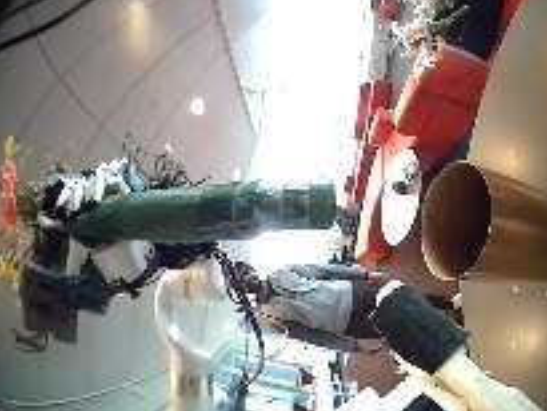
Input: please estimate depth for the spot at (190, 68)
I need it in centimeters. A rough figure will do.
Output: 219 centimeters
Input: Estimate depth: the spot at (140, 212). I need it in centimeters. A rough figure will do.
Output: 12 centimeters
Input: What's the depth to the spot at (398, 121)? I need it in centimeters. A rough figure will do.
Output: 134 centimeters
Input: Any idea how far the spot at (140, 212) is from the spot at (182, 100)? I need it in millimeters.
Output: 2623 millimeters
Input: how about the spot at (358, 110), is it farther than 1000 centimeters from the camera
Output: Nope
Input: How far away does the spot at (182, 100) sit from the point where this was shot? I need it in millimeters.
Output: 2187 millimeters
